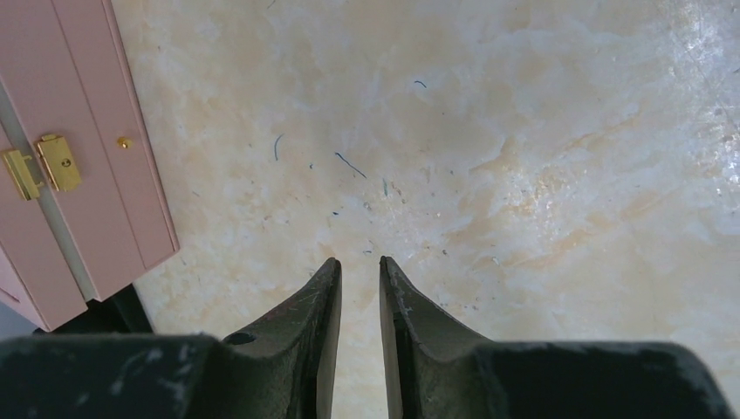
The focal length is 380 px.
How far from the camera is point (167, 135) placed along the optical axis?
29.2 cm

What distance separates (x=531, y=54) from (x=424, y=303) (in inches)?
5.09

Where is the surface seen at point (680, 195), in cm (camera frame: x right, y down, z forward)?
(13.8, -0.7, 16.5)

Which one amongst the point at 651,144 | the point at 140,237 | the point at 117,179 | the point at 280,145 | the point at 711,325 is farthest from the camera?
the point at 140,237

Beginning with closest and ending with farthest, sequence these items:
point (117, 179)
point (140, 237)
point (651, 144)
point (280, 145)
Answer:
point (651, 144) → point (280, 145) → point (117, 179) → point (140, 237)

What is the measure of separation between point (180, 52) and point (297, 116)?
0.315 feet

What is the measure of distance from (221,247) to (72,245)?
10.3 centimetres

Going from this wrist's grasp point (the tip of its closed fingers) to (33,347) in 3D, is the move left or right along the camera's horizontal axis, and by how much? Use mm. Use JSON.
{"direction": "left", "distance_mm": 26}

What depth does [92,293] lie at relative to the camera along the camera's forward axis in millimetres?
288

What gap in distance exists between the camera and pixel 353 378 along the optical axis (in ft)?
1.082

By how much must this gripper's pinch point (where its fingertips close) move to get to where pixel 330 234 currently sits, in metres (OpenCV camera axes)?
(-0.024, -0.005, 0.116)

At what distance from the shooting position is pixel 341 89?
0.212m

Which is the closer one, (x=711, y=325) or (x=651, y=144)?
(x=651, y=144)

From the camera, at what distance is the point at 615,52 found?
0.153 metres

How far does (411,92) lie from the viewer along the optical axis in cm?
19.6

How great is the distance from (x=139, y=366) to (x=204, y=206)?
0.997 feet

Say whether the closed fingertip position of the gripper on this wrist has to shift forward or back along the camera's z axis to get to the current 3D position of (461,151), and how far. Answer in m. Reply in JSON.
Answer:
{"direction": "forward", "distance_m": 0.050}

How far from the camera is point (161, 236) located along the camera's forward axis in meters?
0.333

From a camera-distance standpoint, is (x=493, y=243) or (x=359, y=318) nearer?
(x=493, y=243)

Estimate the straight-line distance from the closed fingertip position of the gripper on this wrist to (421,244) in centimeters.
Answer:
9.4

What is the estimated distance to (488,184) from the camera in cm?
20.1

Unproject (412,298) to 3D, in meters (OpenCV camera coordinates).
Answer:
(0.011, 0.023, 0.100)

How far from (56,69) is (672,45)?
331 mm

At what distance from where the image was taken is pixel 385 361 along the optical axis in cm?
14.9

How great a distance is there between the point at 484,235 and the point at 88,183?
27.3 centimetres

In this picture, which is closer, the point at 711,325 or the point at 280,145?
the point at 711,325

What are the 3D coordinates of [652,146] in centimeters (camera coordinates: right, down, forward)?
(12.2, -2.9, 16.2)
